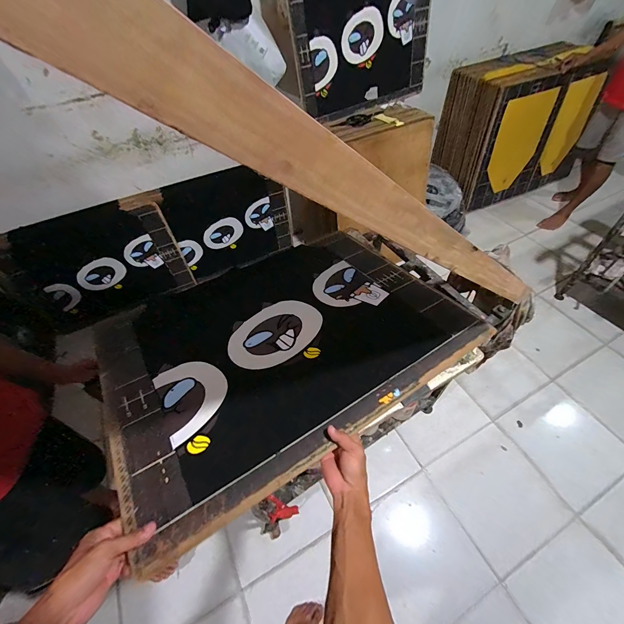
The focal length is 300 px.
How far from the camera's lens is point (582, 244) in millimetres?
2083

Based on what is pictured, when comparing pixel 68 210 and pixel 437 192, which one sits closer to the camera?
pixel 68 210

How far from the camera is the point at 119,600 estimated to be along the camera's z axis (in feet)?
3.56

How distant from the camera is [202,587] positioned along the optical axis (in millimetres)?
1098

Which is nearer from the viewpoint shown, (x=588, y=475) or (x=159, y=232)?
(x=588, y=475)

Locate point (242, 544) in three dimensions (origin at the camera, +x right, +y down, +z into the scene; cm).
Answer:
(-26.6, 88.6, 115.4)

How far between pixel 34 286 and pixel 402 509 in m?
2.14

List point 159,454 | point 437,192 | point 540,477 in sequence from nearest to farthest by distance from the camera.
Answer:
1. point 159,454
2. point 540,477
3. point 437,192

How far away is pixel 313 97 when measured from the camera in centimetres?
142.6

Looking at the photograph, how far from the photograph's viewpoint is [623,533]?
104.9 centimetres

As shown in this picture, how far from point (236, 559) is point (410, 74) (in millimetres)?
2426

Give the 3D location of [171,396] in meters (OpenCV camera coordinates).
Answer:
(-0.274, 0.165, 0.592)

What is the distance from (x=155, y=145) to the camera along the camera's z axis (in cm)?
152.7

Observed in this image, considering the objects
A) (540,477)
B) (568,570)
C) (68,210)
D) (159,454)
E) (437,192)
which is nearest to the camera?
(159,454)

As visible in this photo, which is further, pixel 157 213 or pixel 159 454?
pixel 157 213

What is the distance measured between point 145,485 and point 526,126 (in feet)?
9.13

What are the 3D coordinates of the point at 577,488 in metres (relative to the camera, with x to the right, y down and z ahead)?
(1.075, 0.713, 1.228)

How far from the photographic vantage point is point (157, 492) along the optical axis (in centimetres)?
46.2

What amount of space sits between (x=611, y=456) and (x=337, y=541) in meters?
1.49

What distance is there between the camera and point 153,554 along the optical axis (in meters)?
0.40

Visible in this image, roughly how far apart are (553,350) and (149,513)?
6.123ft

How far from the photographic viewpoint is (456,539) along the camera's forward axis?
1120mm

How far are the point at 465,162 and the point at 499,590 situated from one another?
2439mm
